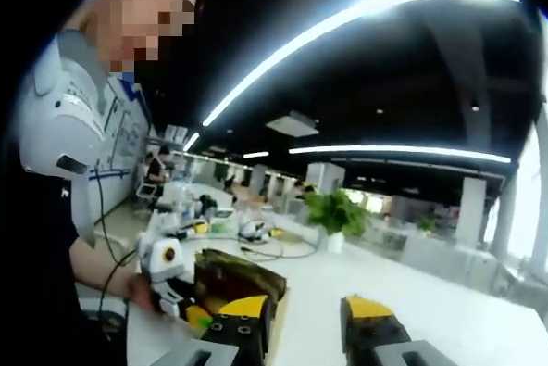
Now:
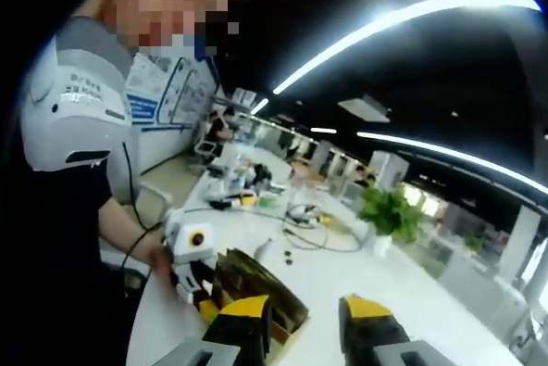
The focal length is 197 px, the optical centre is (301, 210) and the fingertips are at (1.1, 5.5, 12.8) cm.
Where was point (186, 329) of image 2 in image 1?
[176, 342]
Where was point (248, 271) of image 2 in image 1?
[226, 261]
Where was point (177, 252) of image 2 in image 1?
[153, 270]
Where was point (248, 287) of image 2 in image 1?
[229, 274]
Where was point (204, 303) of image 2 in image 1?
[190, 308]
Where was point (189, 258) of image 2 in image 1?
[165, 275]
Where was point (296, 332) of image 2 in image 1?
[280, 313]
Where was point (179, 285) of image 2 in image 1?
[162, 301]
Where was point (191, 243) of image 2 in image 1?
[164, 259]
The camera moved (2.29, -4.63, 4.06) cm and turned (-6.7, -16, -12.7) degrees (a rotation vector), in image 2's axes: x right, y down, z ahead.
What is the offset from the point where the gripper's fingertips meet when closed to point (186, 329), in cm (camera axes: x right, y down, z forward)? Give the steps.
Same point in image 1: (176, 342)
Lens distortion: too large to triangulate
Depth by eye ≈ 23.2 cm
Right of the camera ≈ -18.4 cm
Down from the camera ≈ 19.1 cm
Offset = (right, down, depth) - fingertips = (-18.4, 19.1, 23.2) - (1.1, 5.5, 12.8) = (-19.5, 13.6, 10.4) cm
Between the fingers? no
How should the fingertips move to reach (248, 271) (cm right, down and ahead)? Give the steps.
Same point in image 1: (226, 261)
Lens distortion: small
With the camera's turn undone = (226, 261) rotated by (6.7, 16, 12.7) degrees = (279, 224)
Shift in y = 224 - 271 = -47 px
Pixels from centre = 224 - 210 = 14 px
Depth = (focal length × move down - pixels from centre × move ahead) / shift = (197 × (-4.63) - 14 × 4.06) / (-47) = (-912.11 - 56.84) / (-47) = -968.95 / (-47) = 20.6 cm
Right of the camera ≈ -5.9 cm
Down from the camera ≈ 6.8 cm
Offset = (right, down, depth) - fingertips = (-5.9, 6.8, 20.6) - (1.1, 5.5, 12.8) = (-7.0, 1.3, 7.8) cm
Between the fingers? no
